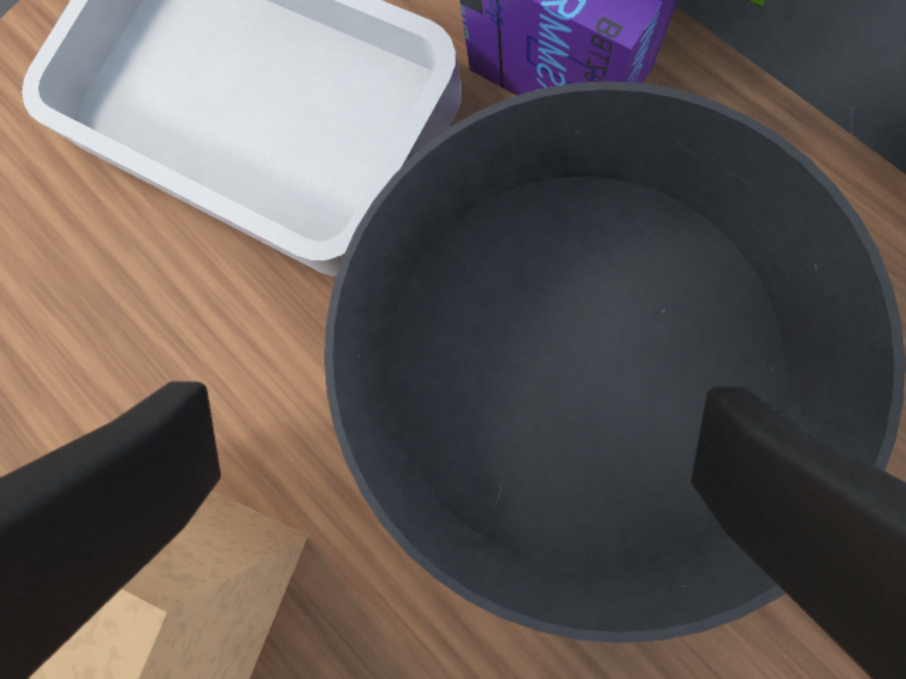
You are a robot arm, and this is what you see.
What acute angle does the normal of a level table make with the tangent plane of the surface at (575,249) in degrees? 90°
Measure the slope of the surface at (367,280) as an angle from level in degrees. 87°
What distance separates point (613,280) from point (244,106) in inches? 6.5 in
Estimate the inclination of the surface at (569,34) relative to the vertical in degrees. 0°
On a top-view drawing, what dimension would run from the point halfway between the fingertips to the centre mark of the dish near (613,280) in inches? 1.6 in
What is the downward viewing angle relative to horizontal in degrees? 79°
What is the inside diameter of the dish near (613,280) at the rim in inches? 5.6 in
